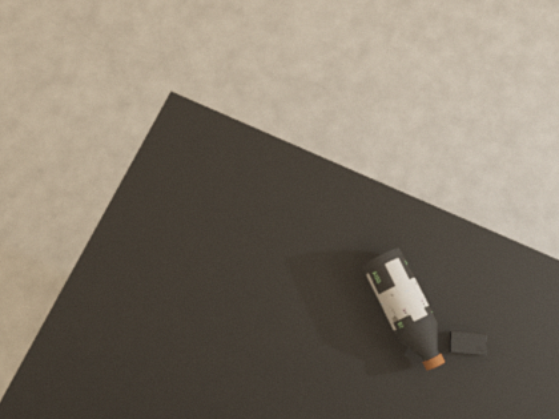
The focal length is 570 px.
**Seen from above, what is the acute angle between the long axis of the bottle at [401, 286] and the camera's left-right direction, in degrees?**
65

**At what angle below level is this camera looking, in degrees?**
75

